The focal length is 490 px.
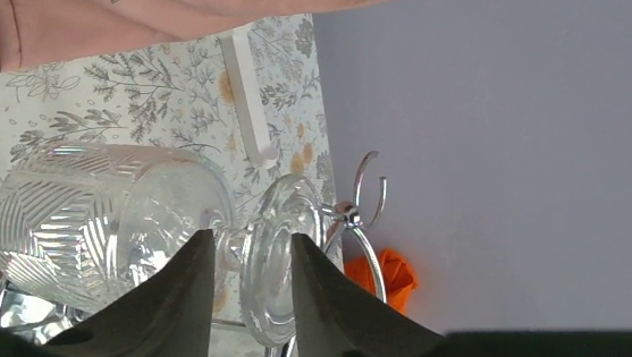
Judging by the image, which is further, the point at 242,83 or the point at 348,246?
the point at 348,246

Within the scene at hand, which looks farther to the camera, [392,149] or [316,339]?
[392,149]

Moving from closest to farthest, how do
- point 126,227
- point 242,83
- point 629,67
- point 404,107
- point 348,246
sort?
1. point 126,227
2. point 242,83
3. point 629,67
4. point 404,107
5. point 348,246

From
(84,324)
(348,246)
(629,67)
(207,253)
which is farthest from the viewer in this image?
(348,246)

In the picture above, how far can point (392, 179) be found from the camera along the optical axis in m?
0.859

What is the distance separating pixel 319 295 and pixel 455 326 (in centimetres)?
85.3

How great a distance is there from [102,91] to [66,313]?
185 millimetres

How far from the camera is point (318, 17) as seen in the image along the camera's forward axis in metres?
0.789

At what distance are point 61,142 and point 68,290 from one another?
0.239m

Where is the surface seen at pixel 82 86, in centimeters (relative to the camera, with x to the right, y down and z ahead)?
(-19.3, -7.6, 38.1)

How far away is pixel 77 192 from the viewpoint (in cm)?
16.0

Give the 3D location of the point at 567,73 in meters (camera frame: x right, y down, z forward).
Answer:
(0.345, -0.146, 0.713)

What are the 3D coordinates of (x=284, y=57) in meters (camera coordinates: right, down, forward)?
(-0.046, -0.170, 0.683)

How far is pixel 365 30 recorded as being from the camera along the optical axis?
812 millimetres

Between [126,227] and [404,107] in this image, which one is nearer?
[126,227]

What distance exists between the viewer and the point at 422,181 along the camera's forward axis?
837 millimetres

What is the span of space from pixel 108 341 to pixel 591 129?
775mm

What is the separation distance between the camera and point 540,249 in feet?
2.580

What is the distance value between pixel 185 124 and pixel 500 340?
1.600ft

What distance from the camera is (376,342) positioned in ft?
0.231

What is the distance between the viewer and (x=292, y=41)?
2.303 feet

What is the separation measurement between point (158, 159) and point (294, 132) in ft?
1.769

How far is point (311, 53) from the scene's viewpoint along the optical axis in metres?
0.755
